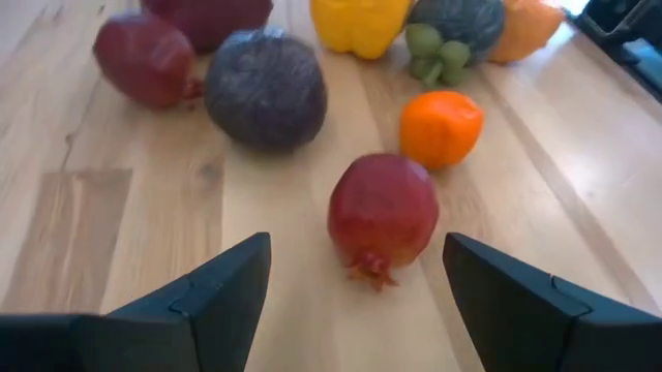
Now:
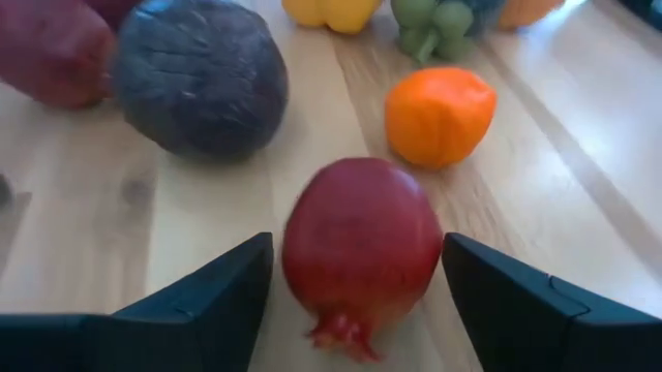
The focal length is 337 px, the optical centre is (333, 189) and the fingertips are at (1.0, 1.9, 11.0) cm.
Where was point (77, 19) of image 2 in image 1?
[173, 44]
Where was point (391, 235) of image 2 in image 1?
[406, 206]
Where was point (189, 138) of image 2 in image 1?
[260, 135]
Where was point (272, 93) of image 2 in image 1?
[318, 105]
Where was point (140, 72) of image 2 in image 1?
[228, 86]
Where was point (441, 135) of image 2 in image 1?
[441, 143]
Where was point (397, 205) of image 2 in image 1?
[409, 184]
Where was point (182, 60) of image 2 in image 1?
[259, 78]
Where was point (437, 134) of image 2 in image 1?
[438, 142]
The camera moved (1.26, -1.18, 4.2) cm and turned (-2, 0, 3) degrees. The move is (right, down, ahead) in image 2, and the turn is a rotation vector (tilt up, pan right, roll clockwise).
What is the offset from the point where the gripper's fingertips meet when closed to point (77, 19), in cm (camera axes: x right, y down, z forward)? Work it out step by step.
Same point in image 1: (173, 44)
Lens distortion: small
With the camera's turn undone = (173, 44) rotated by (2, 0, -3) degrees = (163, 39)
Parallax in x = 163 - 77 = 86 px
Pixels from centre = 163 - 333 = -170 px
Depth = (focal length · move right - pixels from centre · move ahead) / parallax = (337 · 1.26 - (-170) · 4.2) / 86 = (424.62 - (-714)) / 86 = 1138.62 / 86 = 13.2 cm
Right of the camera ≈ -10.2 cm
Down from the camera ≈ -6.7 cm
Offset = (right, down, depth) - fingertips = (-10.2, -6.7, 13.2) - (1.0, 1.9, 11.0) = (-11.2, -8.6, 2.2) cm
Between the fingers? no
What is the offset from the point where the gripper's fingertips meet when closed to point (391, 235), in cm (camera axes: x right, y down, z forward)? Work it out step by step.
Same point in image 1: (406, 206)
Lens distortion: small
With the camera's turn undone = (406, 206) rotated by (2, 0, -3) degrees = (406, 190)
Parallax in y = 190 - 235 = -45 px
Pixels from centre = 190 - 189 = 1 px
Depth = (focal length · move down - pixels from centre · move ahead) / parallax = (337 · (-1.18) - 1 · 4.2) / (-45) = (-397.66 - 4.2) / (-45) = -401.86 / (-45) = 8.9 cm
Right of the camera = (x - centre x) · depth / focal length = (391 - 333) · 8.9 / 337 = 1.5 cm
Down from the camera = (y - centre y) · depth / focal length = (235 - 189) · 8.9 / 337 = 1.2 cm
Offset = (right, down, depth) - fingertips = (1.5, 1.2, 8.9) - (1.0, 1.9, 11.0) = (0.5, -0.7, -2.1) cm
Between the fingers? maybe
